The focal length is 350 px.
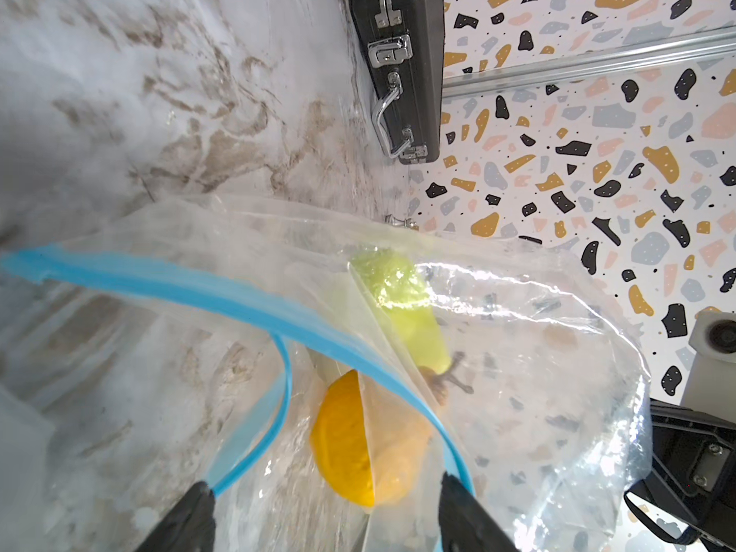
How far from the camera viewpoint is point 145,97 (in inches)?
4.42

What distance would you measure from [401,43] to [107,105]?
313mm

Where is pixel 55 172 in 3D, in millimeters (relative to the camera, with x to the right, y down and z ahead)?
(-83, -26, 84)

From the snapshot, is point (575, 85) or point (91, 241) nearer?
point (91, 241)

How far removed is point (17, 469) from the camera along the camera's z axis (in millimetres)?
74

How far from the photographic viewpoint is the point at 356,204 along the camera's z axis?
0.36 m

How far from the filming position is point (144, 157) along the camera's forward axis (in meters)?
0.11

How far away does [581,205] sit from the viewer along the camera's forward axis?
29.04 inches

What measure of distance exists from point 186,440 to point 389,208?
0.45 meters

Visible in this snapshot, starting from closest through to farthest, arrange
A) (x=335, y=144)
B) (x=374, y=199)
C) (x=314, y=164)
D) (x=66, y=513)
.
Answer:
(x=66, y=513), (x=314, y=164), (x=335, y=144), (x=374, y=199)

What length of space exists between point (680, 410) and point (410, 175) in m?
0.56

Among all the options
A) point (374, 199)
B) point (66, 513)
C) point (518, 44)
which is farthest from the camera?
point (518, 44)

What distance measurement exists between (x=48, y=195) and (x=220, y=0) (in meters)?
0.11

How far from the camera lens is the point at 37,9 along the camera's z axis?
0.08 m

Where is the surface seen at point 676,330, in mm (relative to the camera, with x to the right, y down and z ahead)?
(540, 94, 683)

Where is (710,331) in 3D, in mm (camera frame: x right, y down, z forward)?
(246, 39, 283)

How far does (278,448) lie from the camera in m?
0.21

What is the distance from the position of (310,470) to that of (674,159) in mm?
820

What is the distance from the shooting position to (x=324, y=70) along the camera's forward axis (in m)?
0.27

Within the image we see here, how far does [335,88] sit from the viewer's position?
0.967 ft

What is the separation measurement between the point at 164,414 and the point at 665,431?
1.009ft

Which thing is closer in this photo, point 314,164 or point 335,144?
point 314,164

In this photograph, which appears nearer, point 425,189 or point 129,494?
point 129,494
